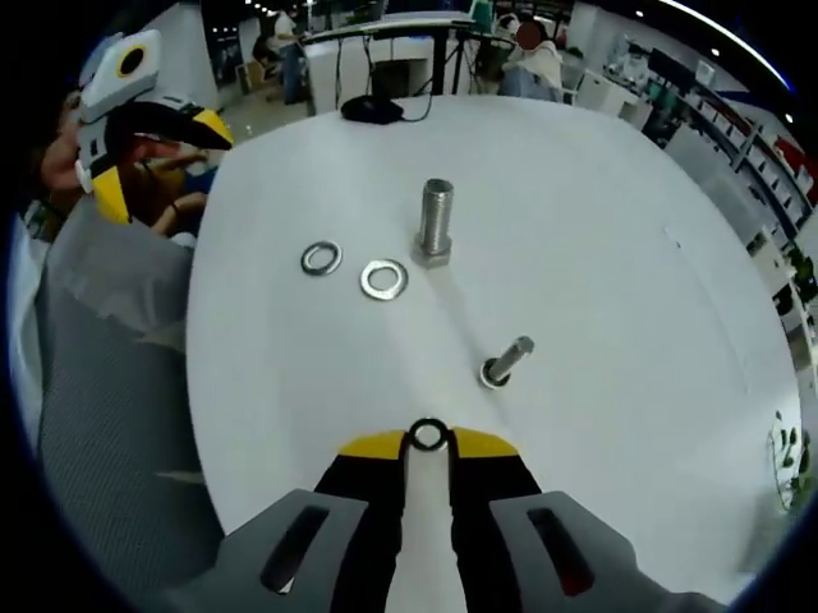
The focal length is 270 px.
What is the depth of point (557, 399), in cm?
16.0
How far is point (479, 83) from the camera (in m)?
2.03
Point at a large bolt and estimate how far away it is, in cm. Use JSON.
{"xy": [432, 242], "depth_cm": 18.9}
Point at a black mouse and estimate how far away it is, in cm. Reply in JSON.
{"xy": [367, 109], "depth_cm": 32.9}
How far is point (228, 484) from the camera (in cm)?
12.4
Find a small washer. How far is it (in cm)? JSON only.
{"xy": [378, 264], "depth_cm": 20.7}
